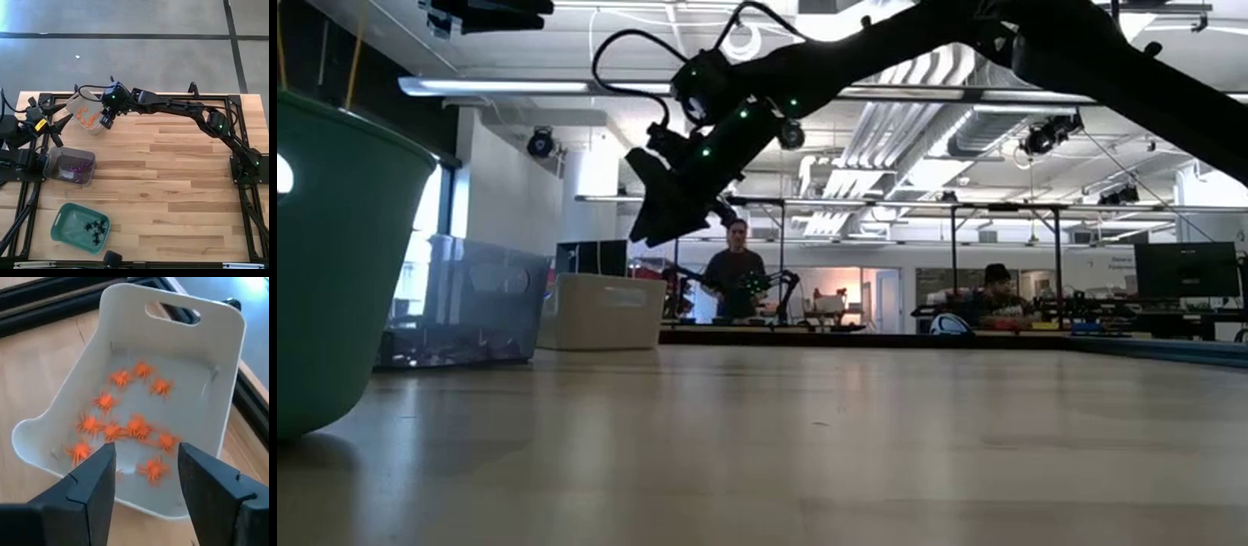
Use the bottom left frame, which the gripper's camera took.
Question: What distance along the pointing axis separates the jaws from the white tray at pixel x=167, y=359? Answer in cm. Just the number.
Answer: 19.8

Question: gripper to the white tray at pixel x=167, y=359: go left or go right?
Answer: right

